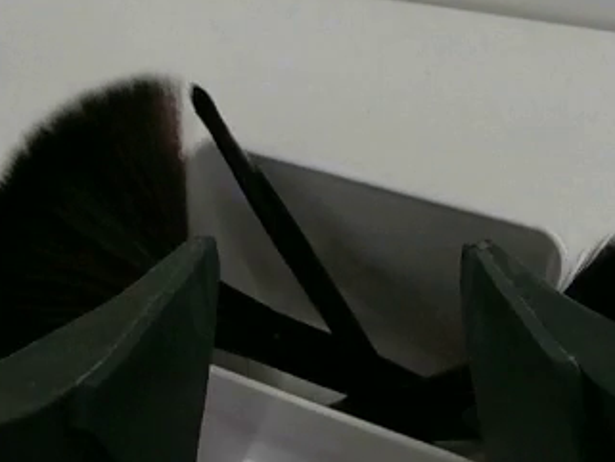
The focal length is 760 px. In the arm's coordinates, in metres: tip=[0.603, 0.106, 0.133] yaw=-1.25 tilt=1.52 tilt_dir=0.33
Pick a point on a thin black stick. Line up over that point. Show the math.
Thin black stick: pixel (284, 229)
Where the gripper would land: (373, 378)
Error right in the picture: about -0.016 m
Error up in the picture: about 0.021 m
Picture right, in the arm's axes = (cos(yaw), sin(yaw)) = (cos(-1.25), sin(-1.25)) = (0.315, -0.949)
Picture up, in the arm's axes = (-sin(yaw), cos(yaw)) = (0.949, 0.315)
Move = error right * picture right + error up * picture up = -0.016 * (0.315, -0.949) + 0.021 * (0.949, 0.315) = (0.015, 0.022) m
New position = tip + move = (0.603, 0.106) + (0.015, 0.022) = (0.618, 0.128) m
Distance to move = sqrt(0.015^2 + 0.022^2) = 0.027 m
Already lined up (within 0.02 m)? 0.027 >= 0.02, so no
